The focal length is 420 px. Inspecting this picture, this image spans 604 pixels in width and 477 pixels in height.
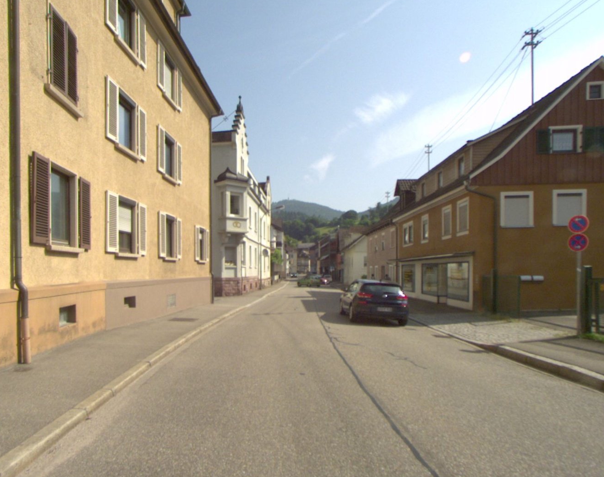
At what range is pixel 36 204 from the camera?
6.57 meters

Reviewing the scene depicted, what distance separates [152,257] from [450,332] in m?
9.52

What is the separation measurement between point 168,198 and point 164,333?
5.74 m

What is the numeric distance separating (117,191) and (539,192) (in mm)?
15638

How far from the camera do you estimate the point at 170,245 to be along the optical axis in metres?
15.0

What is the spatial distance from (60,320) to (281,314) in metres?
10.3

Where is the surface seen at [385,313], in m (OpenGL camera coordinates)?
(2.34, -2.21, -12.50)

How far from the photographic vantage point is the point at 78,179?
8.41 metres

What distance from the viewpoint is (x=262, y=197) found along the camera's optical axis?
44.2 metres

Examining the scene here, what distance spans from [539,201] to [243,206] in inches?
669

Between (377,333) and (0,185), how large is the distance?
9.87 m

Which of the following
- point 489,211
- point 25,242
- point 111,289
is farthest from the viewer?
point 489,211

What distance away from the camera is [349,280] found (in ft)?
197

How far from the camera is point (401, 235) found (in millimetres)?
29566

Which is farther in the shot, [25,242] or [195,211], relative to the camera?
[195,211]

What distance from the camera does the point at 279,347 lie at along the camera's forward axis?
935 cm

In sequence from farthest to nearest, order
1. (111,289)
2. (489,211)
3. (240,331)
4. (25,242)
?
(489,211), (240,331), (111,289), (25,242)

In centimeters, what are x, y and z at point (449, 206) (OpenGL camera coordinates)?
(665, 140, -2097)

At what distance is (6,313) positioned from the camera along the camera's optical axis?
548 centimetres

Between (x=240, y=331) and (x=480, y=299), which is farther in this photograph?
(x=480, y=299)

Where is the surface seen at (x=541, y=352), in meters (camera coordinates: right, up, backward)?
(4.89, -2.41, -9.28)

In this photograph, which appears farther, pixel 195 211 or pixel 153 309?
pixel 195 211

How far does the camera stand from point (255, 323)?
45.4ft
